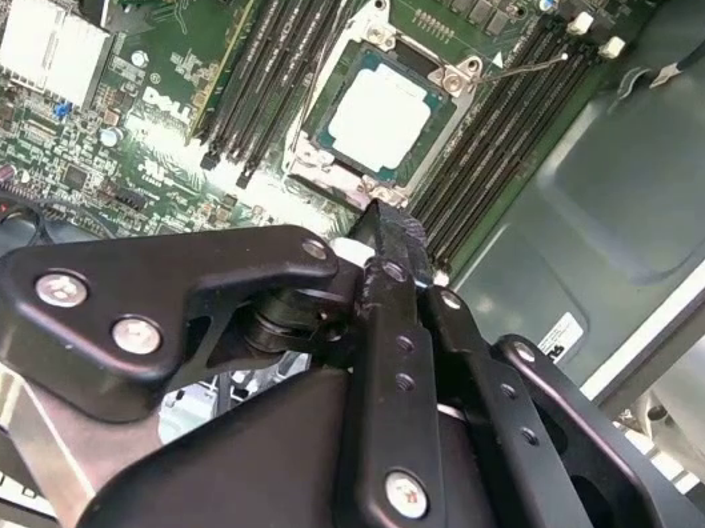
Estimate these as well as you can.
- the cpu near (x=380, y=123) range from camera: 27.8 centimeters
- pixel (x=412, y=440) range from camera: 7.3 centimeters
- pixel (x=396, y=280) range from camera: 12.8 centimeters
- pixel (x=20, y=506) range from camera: 30.0 centimeters
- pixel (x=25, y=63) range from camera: 26.3 centimeters
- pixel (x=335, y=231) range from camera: 31.4 centimeters
